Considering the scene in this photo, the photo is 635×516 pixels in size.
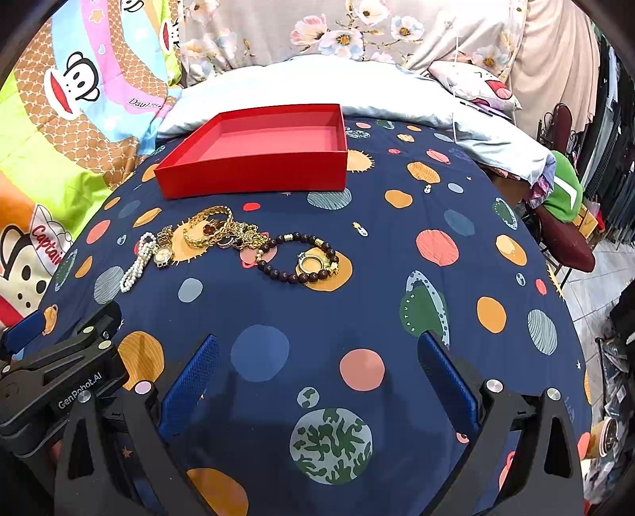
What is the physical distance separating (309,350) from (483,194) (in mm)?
324

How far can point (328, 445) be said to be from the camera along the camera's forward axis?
0.397 feet

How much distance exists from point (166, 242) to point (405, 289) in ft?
0.784

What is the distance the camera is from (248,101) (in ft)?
1.553

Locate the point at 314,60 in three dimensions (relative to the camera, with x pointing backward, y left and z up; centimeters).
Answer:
(-86.3, 2.3, 97.8)

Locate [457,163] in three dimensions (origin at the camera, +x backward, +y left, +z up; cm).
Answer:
(-35.0, -24.0, 18.0)

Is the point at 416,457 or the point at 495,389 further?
the point at 416,457

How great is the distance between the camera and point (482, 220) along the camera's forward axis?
251 mm

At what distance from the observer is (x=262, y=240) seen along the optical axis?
0.739ft

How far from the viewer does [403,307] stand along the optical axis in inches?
7.14

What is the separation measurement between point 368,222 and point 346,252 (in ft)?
0.158

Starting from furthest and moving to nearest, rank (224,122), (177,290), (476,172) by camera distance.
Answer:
(224,122) > (476,172) > (177,290)

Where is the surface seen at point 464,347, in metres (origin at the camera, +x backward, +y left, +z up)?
(-0.157, -0.112, -0.061)

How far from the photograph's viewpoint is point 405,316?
0.177 m

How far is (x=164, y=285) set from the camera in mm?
194

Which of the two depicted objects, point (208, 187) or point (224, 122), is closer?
point (208, 187)

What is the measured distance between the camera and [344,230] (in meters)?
0.235

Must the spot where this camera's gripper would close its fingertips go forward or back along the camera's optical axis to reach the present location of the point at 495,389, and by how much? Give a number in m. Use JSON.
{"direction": "back", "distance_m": 0.068}

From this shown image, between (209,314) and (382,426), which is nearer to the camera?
(382,426)

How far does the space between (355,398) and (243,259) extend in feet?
0.486

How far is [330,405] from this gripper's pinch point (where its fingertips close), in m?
0.052

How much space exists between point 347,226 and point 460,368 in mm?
181

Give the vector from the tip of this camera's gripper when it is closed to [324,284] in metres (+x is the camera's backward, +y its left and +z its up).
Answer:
(-0.067, -0.004, 0.023)

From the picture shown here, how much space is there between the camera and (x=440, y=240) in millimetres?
228

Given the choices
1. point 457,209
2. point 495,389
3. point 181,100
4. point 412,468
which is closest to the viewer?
point 495,389

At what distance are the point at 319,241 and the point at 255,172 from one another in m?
0.111

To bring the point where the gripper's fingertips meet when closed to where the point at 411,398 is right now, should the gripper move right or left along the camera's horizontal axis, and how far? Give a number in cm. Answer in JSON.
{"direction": "right", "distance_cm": 6.0}
